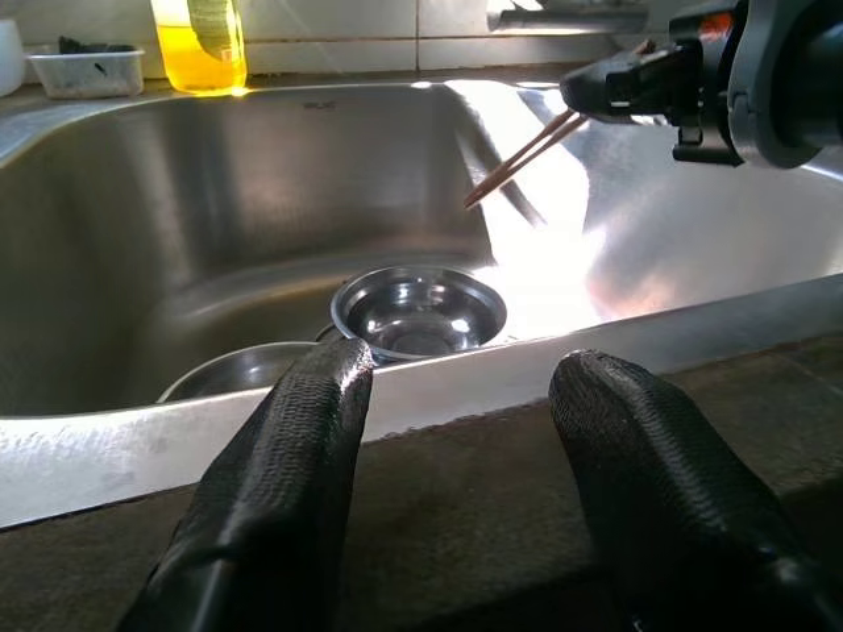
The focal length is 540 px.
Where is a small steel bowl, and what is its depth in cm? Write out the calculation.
Location: (414, 312)
Edges: (333, 319), (505, 306)
Apparent size = sqrt((505 - 333)**2 + (319 - 306)**2) = 172 px
True size ~ 15.7 cm
Depth = focal length * true size / apparent size = 540 * 15.7 / 172 = 49.3 cm
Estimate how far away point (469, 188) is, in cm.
58.4
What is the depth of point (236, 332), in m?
0.483
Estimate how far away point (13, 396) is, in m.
0.242
